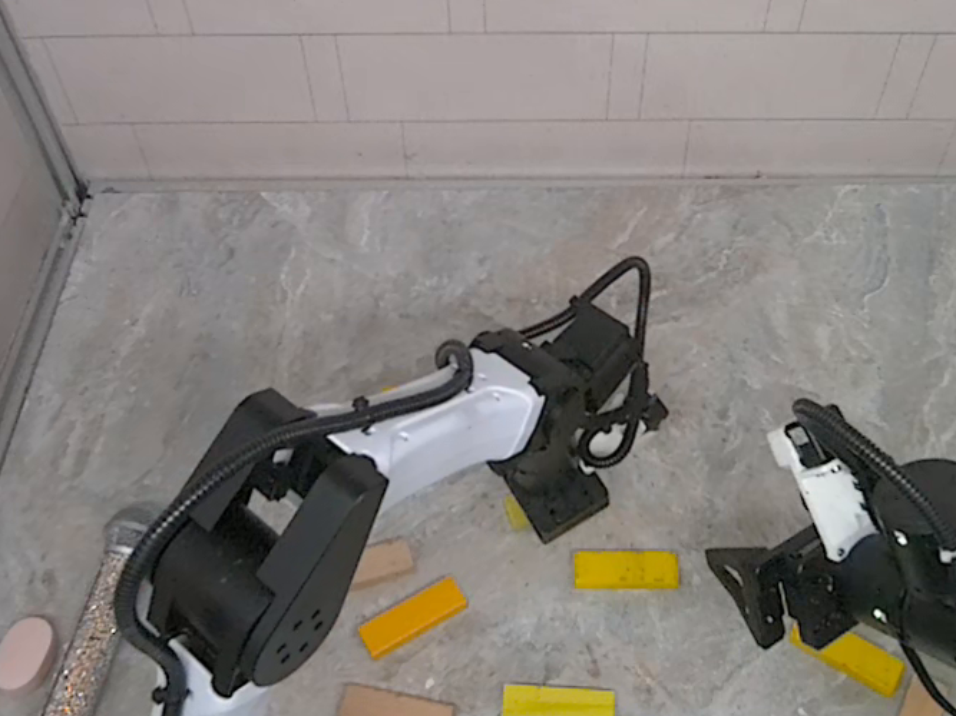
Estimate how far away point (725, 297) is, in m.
1.128
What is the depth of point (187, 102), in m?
1.149
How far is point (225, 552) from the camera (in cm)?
53.7
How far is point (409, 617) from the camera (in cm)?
90.9
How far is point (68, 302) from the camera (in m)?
1.122
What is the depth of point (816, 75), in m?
1.169
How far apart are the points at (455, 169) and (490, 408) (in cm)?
63.5
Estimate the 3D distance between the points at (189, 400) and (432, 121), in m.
0.404
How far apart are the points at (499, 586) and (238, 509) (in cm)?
40.6
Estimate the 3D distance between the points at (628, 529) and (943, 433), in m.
0.328
